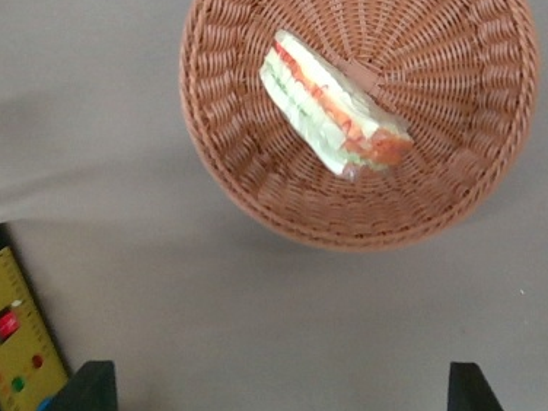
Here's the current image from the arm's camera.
Seen in this image, does the gripper lie left or right of the basket seen at x=442, y=8? Answer: left
So in this frame, is the sandwich off to the left or the right of the gripper? Answer: right
The sandwich is the goal: which vertical direction on screen gets the basket seen at x=442, y=8 there? Answer: down
